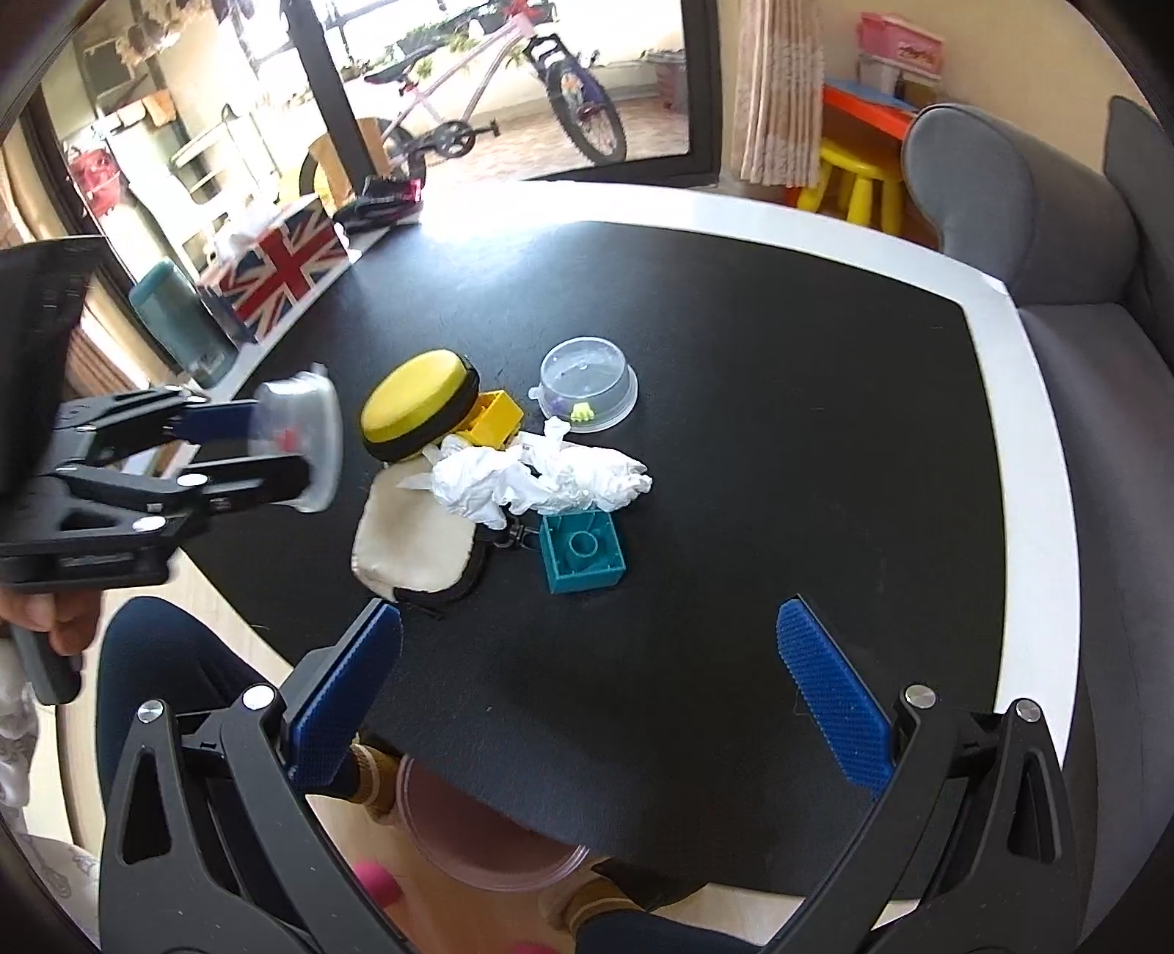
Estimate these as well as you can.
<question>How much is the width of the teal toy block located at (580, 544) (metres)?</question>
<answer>0.034 m.</answer>
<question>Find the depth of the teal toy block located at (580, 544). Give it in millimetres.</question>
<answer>200 mm.</answer>
